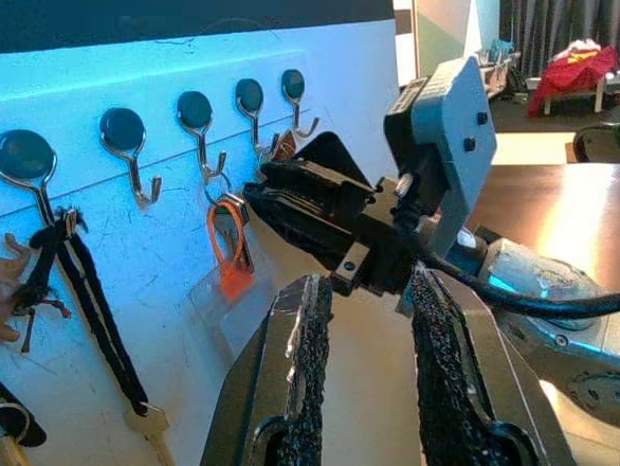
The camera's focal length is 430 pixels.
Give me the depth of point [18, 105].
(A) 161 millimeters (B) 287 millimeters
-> A
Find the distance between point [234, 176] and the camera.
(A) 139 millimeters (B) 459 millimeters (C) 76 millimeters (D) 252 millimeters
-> D
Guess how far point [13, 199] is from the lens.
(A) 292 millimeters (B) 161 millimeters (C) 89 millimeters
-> B
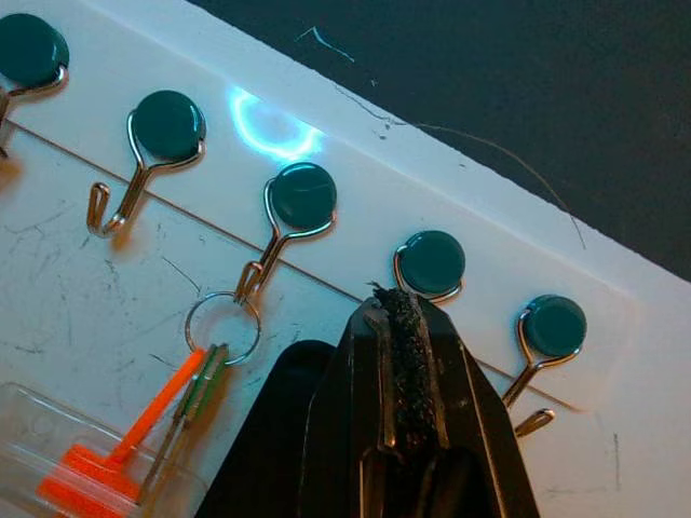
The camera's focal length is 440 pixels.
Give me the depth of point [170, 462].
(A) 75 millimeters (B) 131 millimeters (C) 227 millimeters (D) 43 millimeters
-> B
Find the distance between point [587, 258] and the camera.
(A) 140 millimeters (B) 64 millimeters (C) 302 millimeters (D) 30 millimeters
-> A
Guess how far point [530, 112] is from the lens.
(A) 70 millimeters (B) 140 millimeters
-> B
